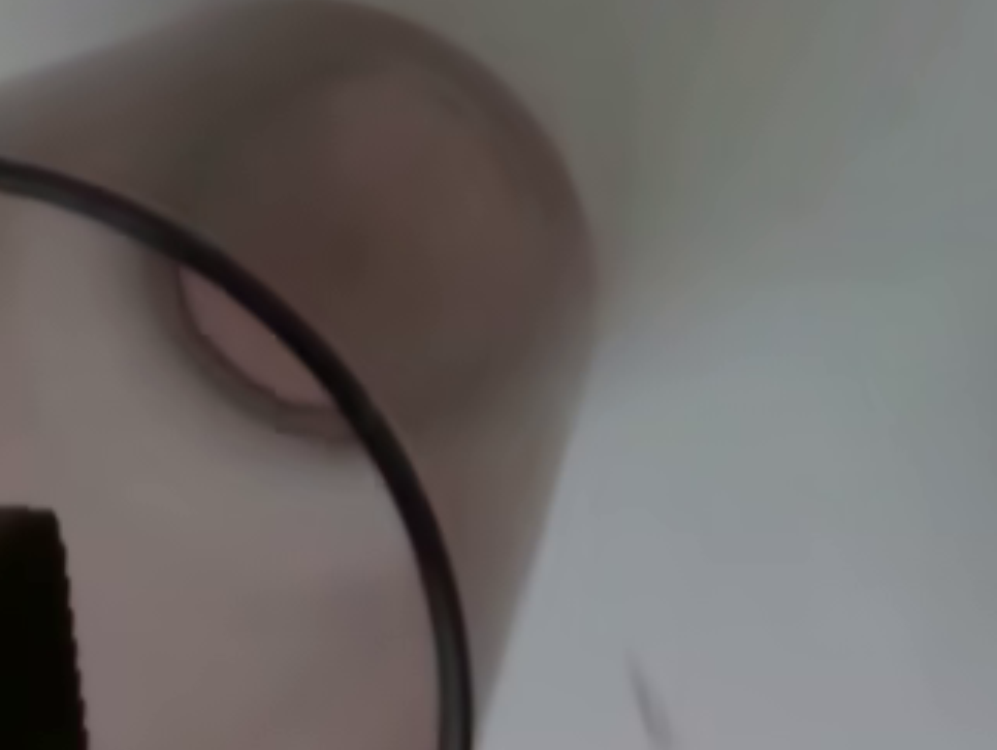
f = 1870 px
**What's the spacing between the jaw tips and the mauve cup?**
5.0 in.

